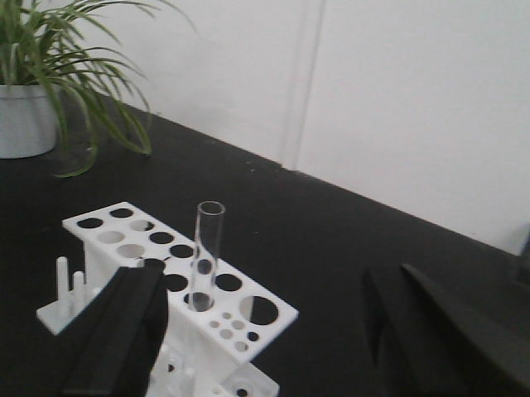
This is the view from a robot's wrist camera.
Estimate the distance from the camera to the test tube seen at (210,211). 287 millimetres
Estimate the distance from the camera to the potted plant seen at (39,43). 633 millimetres
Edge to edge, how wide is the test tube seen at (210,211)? 16 millimetres
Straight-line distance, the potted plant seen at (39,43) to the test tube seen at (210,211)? 519 millimetres
